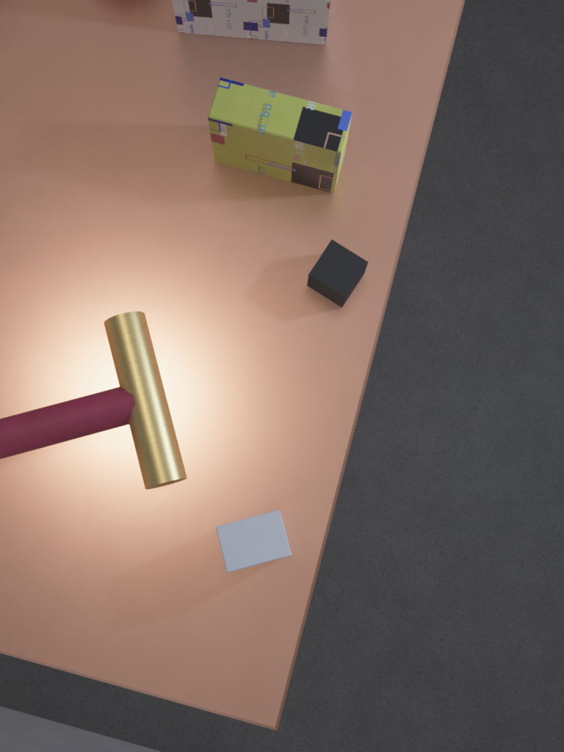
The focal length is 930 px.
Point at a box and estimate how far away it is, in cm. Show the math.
Pixel: (278, 134)
Edges: (207, 117), (345, 153)
Span in the image = sqrt((345 - 207)^2 + (153 - 117)^2) = 143 px
Actual span: about 8.6 cm
Depth = focal length * actual span / span in the image = 930 * 8.6 / 143 = 55.9 cm
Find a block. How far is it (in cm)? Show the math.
Pixel: (253, 541)
Edges: (221, 549), (285, 532)
Span in the image = sqrt((285 - 221)^2 + (549 - 532)^2) = 66 px
Actual span: about 3.9 cm
Depth = focal length * actual span / span in the image = 930 * 3.9 / 66 = 55.0 cm
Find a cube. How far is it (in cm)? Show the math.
Pixel: (336, 273)
Edges: (322, 295), (350, 251)
Span in the image = sqrt((350 - 322)^2 + (295 - 251)^2) = 52 px
Actual span: about 3.5 cm
Depth = focal length * actual span / span in the image = 930 * 3.5 / 52 = 62.6 cm
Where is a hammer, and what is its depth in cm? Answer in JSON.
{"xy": [111, 409], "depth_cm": 57.5}
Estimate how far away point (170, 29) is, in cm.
64.5
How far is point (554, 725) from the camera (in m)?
1.421
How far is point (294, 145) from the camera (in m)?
0.566
